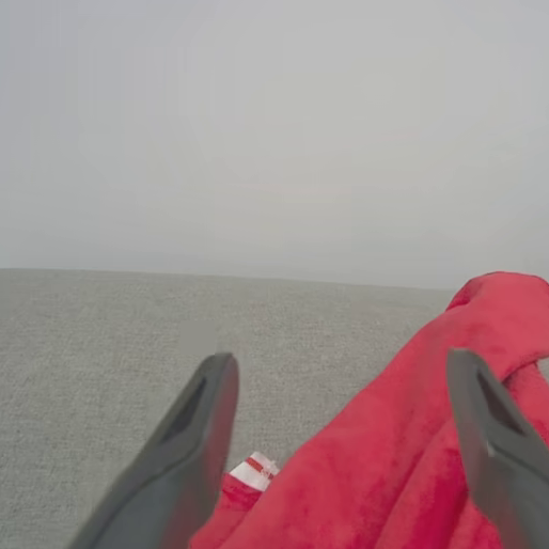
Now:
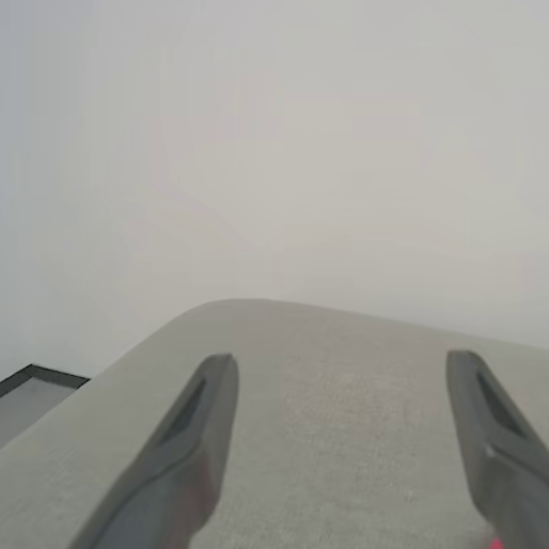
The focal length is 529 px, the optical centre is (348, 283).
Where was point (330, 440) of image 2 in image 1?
out of view
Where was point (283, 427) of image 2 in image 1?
out of view
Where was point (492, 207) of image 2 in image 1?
[240, 129]
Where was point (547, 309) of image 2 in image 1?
[316, 235]
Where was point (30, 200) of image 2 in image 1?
out of view
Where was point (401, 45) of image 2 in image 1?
out of view
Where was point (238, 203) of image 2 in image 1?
out of view
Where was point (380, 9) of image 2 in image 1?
out of view
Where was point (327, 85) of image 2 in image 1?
out of view
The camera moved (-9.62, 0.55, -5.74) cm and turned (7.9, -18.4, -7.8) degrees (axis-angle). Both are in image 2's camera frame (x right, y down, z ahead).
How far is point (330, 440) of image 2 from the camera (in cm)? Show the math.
Same point in image 1: out of view, so can't triangulate
Depth by eye ≈ 35.9 cm
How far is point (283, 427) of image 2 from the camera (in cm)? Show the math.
Same point in image 1: out of view, so can't triangulate
Depth by eye ≈ 36.8 cm
